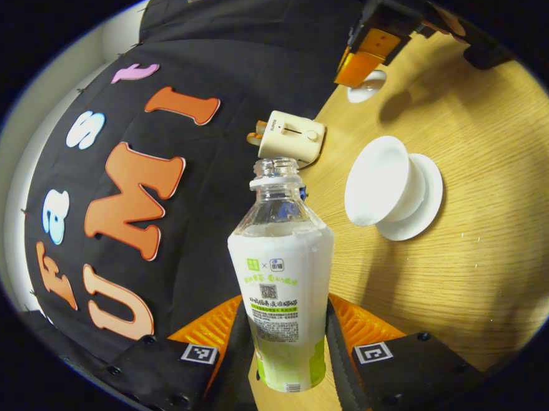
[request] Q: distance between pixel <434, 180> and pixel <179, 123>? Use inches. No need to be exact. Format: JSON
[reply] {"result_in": 31}
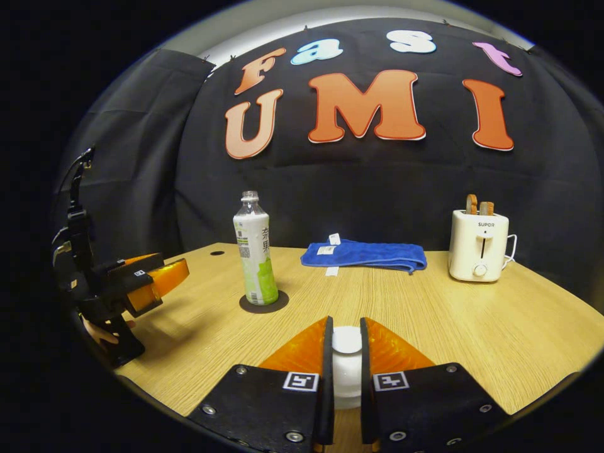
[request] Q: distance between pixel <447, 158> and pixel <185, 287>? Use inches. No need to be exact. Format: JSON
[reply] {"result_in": 33}
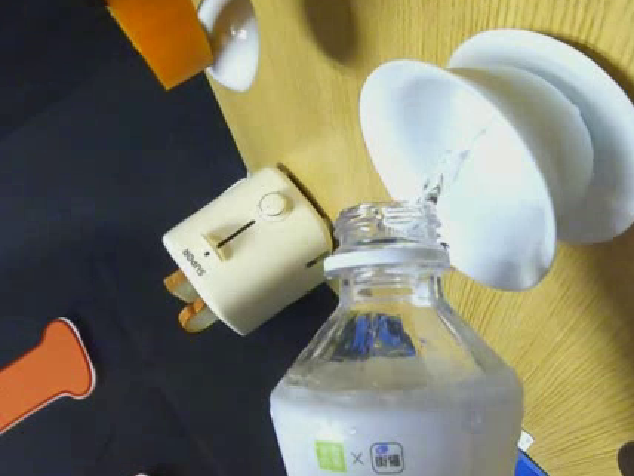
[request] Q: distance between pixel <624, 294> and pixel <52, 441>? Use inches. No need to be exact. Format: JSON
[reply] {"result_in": 29}
